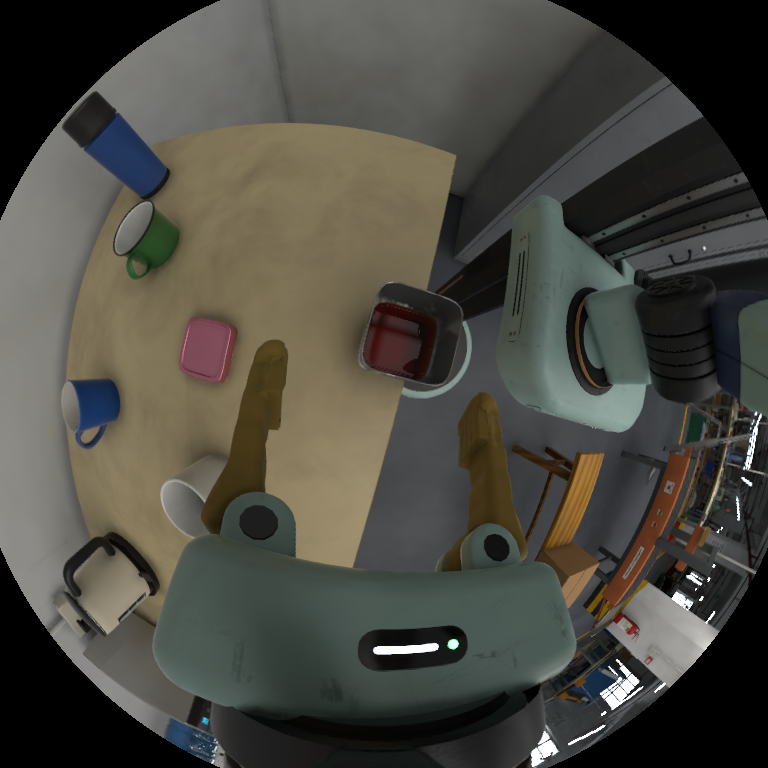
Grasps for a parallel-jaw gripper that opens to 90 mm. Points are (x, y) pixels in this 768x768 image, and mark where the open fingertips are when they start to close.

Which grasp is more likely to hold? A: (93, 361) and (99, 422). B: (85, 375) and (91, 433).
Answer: B

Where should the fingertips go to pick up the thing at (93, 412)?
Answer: [[80, 375], [88, 433]]

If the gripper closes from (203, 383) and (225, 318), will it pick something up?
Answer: Yes

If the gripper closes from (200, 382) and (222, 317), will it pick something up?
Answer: Yes

